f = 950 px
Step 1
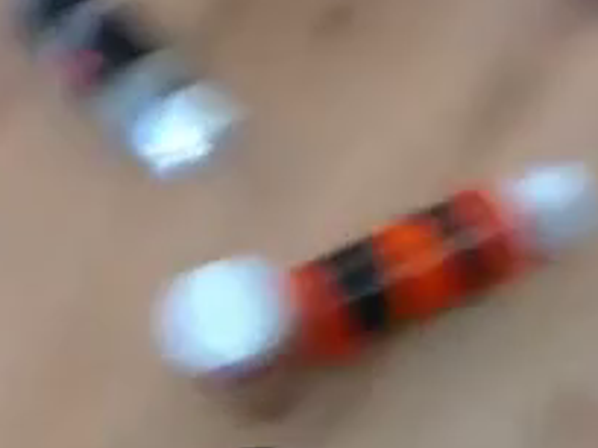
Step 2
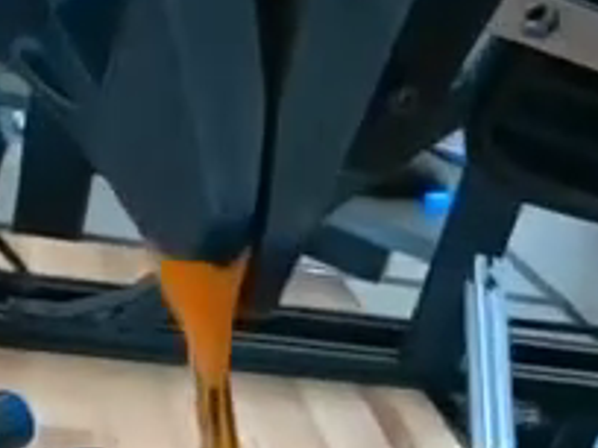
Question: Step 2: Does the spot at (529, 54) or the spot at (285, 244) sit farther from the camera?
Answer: The spot at (529, 54).

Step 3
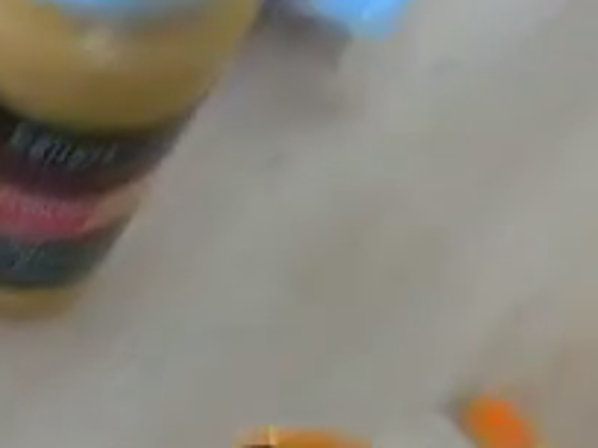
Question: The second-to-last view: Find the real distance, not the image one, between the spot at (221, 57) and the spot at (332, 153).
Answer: 15 mm.

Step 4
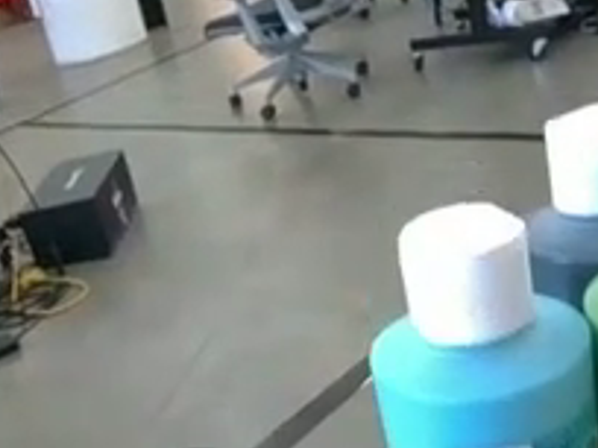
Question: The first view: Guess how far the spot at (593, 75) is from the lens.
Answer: 355 mm.

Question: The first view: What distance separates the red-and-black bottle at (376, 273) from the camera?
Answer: 303 mm.

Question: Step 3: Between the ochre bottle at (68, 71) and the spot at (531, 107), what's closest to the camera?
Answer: The ochre bottle at (68, 71).

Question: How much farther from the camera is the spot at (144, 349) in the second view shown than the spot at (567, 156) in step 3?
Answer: 398 mm.

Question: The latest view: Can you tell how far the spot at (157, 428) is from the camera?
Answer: 2062 mm.

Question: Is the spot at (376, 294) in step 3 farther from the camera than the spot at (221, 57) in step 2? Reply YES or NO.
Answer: YES.

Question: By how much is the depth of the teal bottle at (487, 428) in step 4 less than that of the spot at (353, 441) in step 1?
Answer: 116 mm.

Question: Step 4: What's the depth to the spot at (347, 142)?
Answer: 3564 mm.

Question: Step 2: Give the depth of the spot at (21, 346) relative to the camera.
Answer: 585 mm.

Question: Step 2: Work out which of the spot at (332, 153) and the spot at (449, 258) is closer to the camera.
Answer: The spot at (332, 153).

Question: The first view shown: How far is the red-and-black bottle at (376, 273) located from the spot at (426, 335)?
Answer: 39 mm.

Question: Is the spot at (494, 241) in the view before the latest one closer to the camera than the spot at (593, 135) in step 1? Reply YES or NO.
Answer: YES.

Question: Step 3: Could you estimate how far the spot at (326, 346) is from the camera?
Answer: 171 mm.

